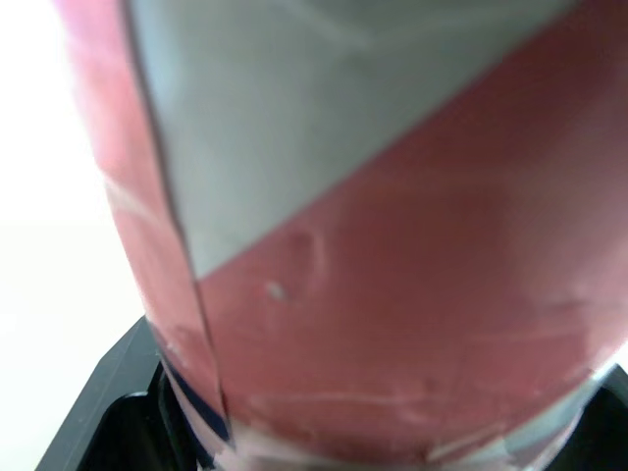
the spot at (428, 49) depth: 4.1 centimeters
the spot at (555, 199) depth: 4.6 centimeters
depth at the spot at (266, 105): 4.4 centimeters
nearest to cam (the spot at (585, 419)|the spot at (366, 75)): the spot at (366, 75)
